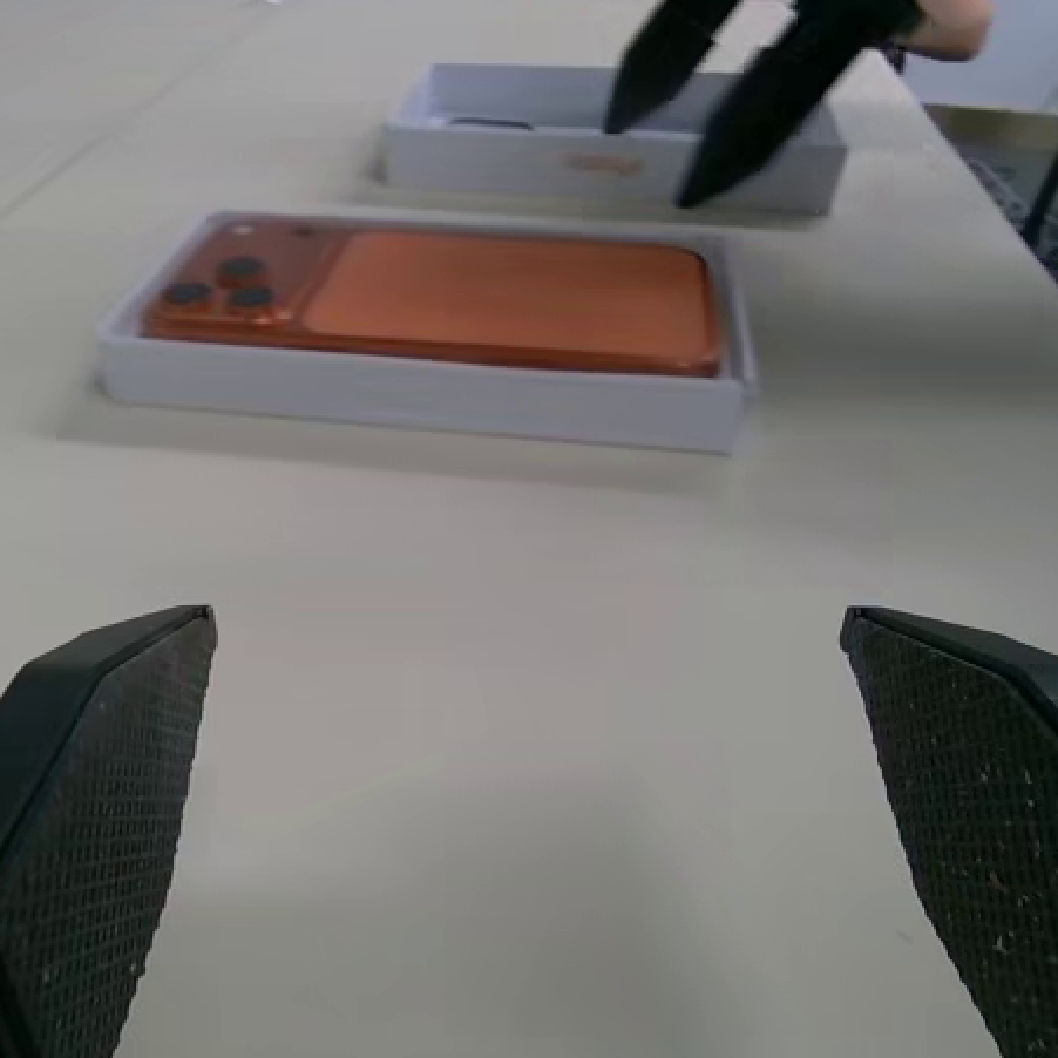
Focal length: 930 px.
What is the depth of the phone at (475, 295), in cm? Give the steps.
Real size ≈ 15.6 cm
Endpoints: (173, 272), (718, 315)
Apparent size = √((718 - 173)² + (315 - 272)²) = 547 px
Distance from the camera = focal length × real size / apparent size = 930 × 15.6 / 547 = 26.5 cm
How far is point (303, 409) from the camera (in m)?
0.248
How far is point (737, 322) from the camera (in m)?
0.250
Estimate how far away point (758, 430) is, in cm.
24.1
